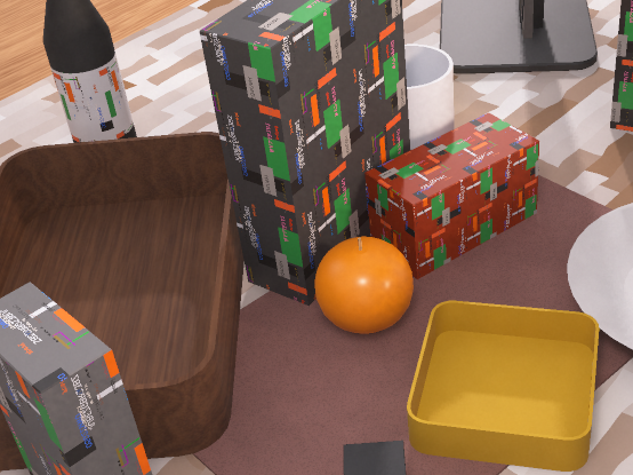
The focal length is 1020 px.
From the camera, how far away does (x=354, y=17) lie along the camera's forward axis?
2.472 feet

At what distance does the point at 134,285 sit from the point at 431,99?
0.296 meters

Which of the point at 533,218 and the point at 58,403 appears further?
the point at 533,218

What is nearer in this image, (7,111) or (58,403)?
(58,403)

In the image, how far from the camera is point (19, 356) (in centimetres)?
55.1

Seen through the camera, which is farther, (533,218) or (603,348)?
(533,218)

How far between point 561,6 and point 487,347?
570 millimetres

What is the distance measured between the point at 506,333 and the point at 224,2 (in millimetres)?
700

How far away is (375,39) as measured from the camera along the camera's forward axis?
0.785 m

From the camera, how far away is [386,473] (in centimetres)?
64.1

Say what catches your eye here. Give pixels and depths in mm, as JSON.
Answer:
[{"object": "bottle", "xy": [80, 48], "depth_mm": 922}, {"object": "monitor", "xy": [496, 21], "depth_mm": 1166}, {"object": "box", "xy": [309, 109], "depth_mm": 739}]

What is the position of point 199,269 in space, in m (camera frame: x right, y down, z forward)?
(-0.099, 0.027, 0.868)

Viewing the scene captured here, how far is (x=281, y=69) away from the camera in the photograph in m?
0.699

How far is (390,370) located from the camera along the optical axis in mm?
753

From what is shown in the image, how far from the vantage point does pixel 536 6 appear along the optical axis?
3.695 feet

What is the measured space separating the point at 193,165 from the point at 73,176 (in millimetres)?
110

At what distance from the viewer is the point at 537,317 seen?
2.447 feet

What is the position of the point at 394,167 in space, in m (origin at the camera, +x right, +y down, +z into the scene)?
(0.064, -0.057, 0.829)
